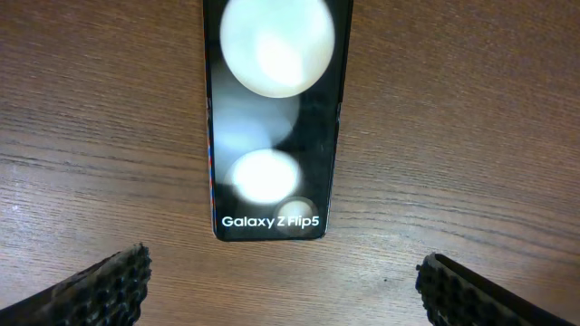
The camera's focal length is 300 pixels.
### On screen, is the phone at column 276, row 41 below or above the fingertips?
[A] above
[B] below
[A] above

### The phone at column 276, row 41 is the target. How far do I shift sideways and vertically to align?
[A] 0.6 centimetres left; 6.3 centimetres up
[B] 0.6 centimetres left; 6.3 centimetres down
[A] 0.6 centimetres left; 6.3 centimetres up

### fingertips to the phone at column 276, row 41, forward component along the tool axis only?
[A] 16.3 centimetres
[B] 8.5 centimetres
[B] 8.5 centimetres

